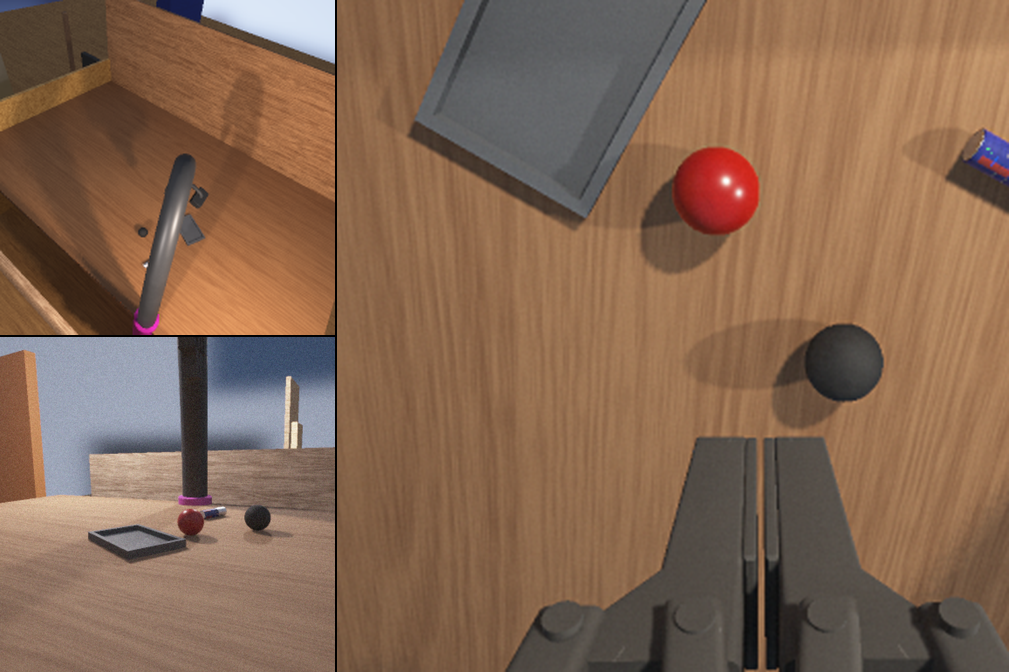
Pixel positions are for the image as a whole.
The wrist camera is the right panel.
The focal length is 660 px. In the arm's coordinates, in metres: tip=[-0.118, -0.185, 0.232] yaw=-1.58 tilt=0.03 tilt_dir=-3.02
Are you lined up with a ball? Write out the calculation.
Ball: at (716, 192)
Going straight down, the gripper lands at: (756, 196)
Offset right in the picture: about -0.019 m
Offset up in the picture: about 0.005 m
Picture right, in the arm's axes = (cos(yaw), sin(yaw)) = (cos(-1.58), sin(-1.58)) = (-0.009, -1.000)
Picture up, in the arm's axes = (-sin(yaw), cos(yaw)) = (1.000, -0.009)
Move = offset right * picture right + offset up * picture up = -0.019 * (-0.009, -1.000) + 0.005 * (1.000, -0.009) = (0.005, 0.019) m
Goal = tip + move = (-0.118, -0.185) + (0.005, 0.019) = (-0.113, -0.166) m
Length of the move = sqrt(0.005^2 + 0.019^2) = 0.01965 m
Lined up (within 0.02 m)? 0.01965 < 0.02, so yes
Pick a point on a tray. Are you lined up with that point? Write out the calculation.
Tray: at (566, 46)
Going straight down, the gripper lands at: (756, 196)
Offset right in the picture: about -0.091 m
Offset up in the picture: about 0.065 m
Picture right, in the arm's axes = (cos(yaw), sin(yaw)) = (cos(-1.58), sin(-1.58)) = (-0.009, -1.000)
Picture up, in the arm's axes = (-sin(yaw), cos(yaw)) = (1.000, -0.009)
Move = offset right * picture right + offset up * picture up = -0.091 * (-0.009, -1.000) + 0.065 * (1.000, -0.009) = (0.066, 0.090) m
Goal = tip + move = (-0.118, -0.185) + (0.066, 0.090) = (-0.052, -0.095) m
Length of the move = sqrt(0.066^2 + 0.090^2) = 0.112 m
Lined up (within 0.02 m)? 0.112 >= 0.02, so no
